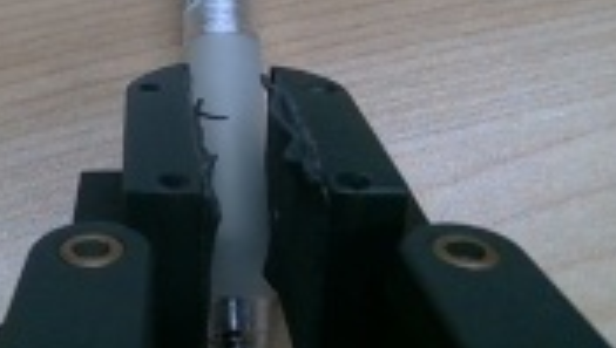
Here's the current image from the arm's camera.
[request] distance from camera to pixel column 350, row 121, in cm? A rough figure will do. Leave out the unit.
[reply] 9
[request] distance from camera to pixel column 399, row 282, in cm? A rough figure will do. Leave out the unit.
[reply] 8
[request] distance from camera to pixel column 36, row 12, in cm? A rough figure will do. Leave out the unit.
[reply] 12
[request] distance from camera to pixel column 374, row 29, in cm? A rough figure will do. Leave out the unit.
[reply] 13
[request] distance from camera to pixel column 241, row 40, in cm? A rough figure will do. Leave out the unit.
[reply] 9
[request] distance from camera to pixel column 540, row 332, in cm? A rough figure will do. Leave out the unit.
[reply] 7
